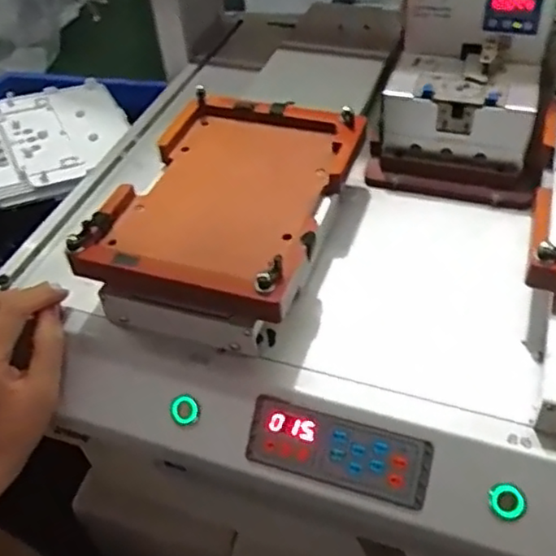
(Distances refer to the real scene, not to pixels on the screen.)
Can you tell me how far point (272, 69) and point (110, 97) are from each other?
0.236 m

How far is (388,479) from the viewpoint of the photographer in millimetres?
412

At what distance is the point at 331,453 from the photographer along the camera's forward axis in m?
0.418

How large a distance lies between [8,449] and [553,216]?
40.6 cm

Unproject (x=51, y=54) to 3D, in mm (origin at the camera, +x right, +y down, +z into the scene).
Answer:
(-369, -364, 1045)

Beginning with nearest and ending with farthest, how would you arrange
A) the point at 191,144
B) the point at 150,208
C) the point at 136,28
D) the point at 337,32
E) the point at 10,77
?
the point at 150,208, the point at 191,144, the point at 337,32, the point at 10,77, the point at 136,28

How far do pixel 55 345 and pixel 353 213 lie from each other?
0.262m

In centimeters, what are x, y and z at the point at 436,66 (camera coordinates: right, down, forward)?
(14.0, -18.8, 56.7)

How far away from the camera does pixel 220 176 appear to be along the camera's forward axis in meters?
0.523

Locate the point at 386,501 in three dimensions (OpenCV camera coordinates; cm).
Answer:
(6.8, 13.9, 41.3)

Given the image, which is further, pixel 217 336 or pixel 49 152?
pixel 49 152

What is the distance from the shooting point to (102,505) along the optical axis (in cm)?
74.9

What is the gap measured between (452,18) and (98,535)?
68.2cm

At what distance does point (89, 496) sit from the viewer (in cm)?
75.1

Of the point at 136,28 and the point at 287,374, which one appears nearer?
the point at 287,374

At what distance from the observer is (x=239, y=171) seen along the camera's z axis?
20.69 inches

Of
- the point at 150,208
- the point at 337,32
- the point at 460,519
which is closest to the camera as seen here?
the point at 460,519

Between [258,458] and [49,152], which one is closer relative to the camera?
[258,458]

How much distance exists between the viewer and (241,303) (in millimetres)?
423

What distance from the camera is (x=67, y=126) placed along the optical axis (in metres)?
0.759

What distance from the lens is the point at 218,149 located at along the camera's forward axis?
21.60 inches

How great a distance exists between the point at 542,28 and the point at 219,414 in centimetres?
40.4

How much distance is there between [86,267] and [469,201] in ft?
1.043
